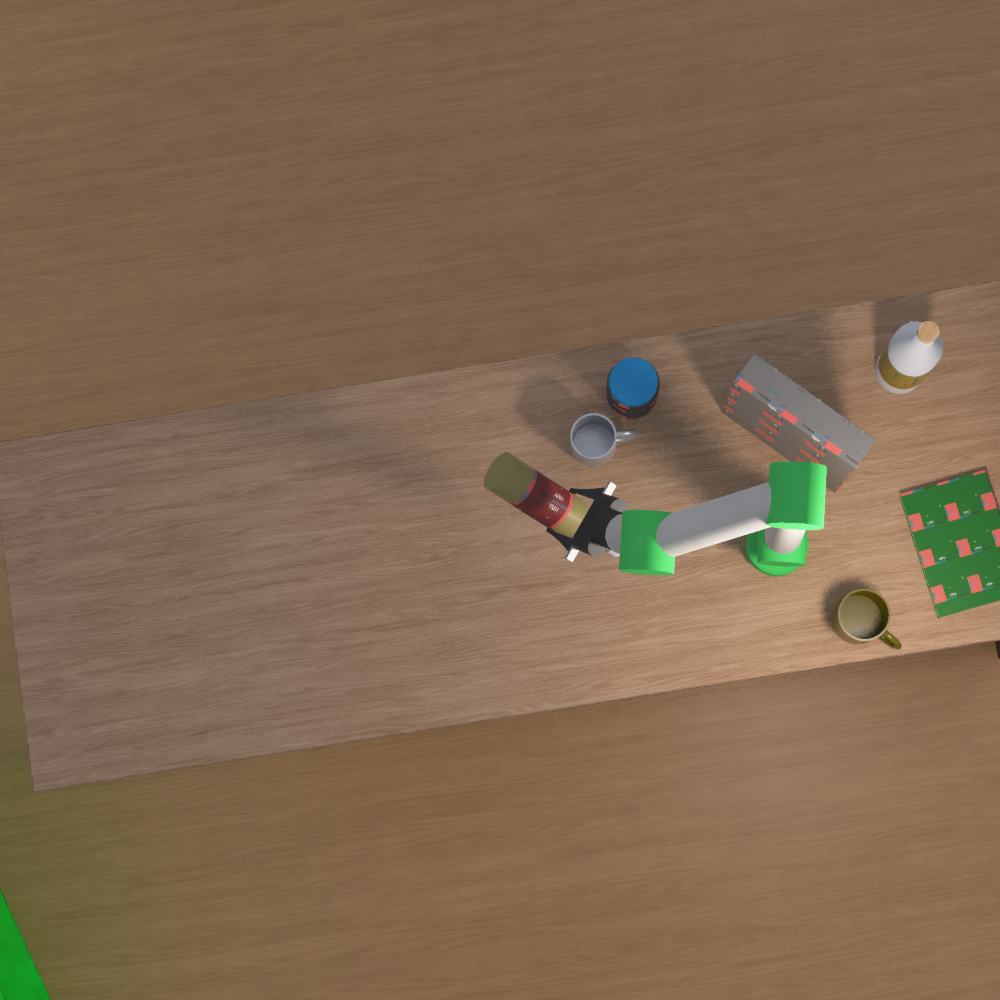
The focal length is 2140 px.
Q: Based on this photo, what's the distance between the point at (x=623, y=336) and the point at (x=778, y=535)?
[A] 2.7 m [B] 1.4 m [C] 0.7 m
A: [B]
Q: Estimate how far from the lens the bottle seen at (x=536, y=495) is.
[A] 1.5 m [B] 3.0 m
A: [B]
Q: If I drew a straight line from the jar seen at (x=632, y=388) to the point at (x=953, y=534), how long would it be? No need to be exact.
A: 0.5 m
Q: Tell me if the mug seen at (x=597, y=439) is nearer to the camera than 4 m.
[A] Yes [B] No
A: [A]
Q: From where this photo was taken, how far away is the jar seen at (x=632, y=388)?
[A] 3.3 m [B] 6.0 m
A: [A]
Q: Depth of the point at (x=131, y=599) from the viewer?
[A] 1.3 m [B] 3.4 m [C] 2.1 m [D] 0.8 m
A: [B]
Q: What is the depth value of the point at (x=953, y=534)?
[A] 3.3 m [B] 1.0 m [C] 1.8 m [D] 6.0 m
A: [A]
